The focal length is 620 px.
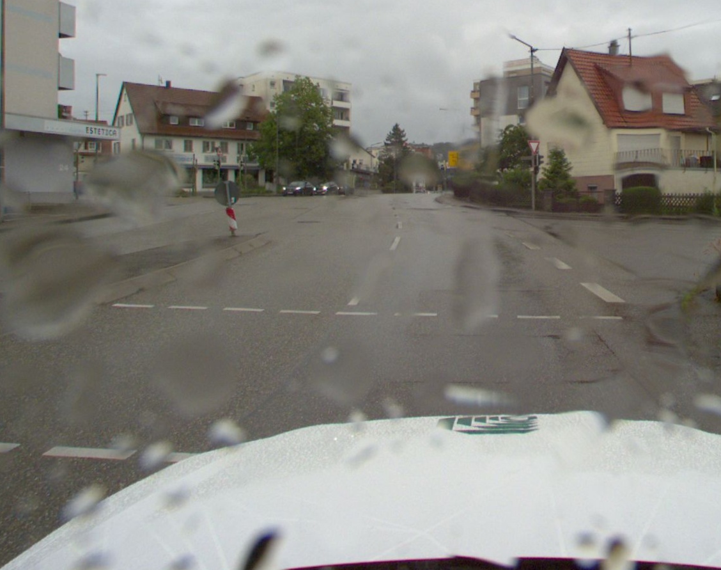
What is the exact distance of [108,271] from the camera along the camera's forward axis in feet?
33.3

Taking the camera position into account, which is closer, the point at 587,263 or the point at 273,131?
the point at 587,263

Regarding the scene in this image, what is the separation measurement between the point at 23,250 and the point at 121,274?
21.0 feet

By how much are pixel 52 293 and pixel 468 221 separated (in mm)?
16442

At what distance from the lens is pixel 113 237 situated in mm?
17653

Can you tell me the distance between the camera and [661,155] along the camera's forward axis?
1207 inches

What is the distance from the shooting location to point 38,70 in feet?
107

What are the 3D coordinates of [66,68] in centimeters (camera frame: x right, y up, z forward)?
(-1482, 1123, 3415)

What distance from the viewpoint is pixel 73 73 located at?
3445 centimetres

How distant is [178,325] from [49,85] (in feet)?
102

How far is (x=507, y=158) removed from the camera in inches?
1594

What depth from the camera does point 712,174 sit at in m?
28.1

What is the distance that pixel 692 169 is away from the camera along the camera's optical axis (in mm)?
27681

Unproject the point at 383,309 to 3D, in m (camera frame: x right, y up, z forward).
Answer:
(0.34, -0.27, 7.69)

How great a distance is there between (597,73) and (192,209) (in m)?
25.6

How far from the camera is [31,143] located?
1296 inches

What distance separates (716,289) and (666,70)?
33.2 m

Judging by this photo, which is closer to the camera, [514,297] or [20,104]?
[514,297]

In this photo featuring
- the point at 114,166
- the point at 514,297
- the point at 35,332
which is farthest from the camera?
the point at 114,166

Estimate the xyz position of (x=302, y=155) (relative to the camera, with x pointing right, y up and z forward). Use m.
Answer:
(-6.36, 15.00, 73.12)

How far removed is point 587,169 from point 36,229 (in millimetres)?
25213

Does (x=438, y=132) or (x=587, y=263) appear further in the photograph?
(x=438, y=132)

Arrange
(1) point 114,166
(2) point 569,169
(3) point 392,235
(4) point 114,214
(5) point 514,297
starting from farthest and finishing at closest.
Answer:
1. (1) point 114,166
2. (2) point 569,169
3. (4) point 114,214
4. (3) point 392,235
5. (5) point 514,297
